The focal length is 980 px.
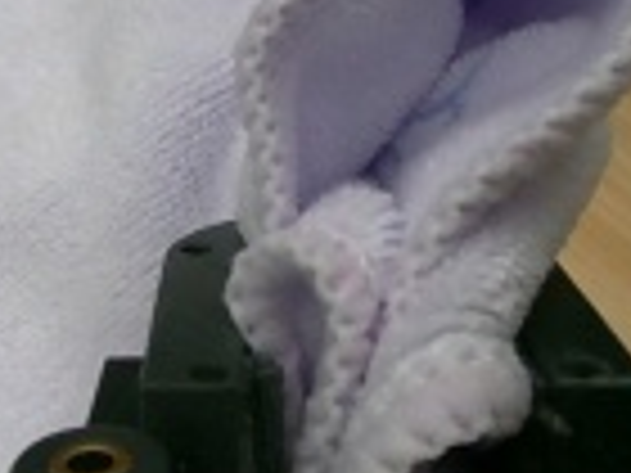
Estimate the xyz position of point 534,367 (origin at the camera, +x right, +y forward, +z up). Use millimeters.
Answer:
(17, 76, -10)

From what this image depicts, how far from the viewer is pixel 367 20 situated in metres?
0.083

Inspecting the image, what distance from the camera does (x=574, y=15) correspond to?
3.25 inches

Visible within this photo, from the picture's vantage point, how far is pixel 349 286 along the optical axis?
7.8 cm

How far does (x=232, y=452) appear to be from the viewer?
7.3 cm

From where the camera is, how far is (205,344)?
80mm

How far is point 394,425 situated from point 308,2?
34 mm

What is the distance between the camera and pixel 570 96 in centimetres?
7.6

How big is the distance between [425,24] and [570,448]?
3.7cm

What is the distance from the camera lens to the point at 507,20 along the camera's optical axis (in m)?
0.087

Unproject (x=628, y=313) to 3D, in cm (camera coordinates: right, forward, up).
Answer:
(8.9, 28.3, -2.2)

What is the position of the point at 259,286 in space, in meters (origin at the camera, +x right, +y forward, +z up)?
(-0.005, 0.083, -0.004)

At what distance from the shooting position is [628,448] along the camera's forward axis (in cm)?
7.3

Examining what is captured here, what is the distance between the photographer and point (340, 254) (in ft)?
0.259
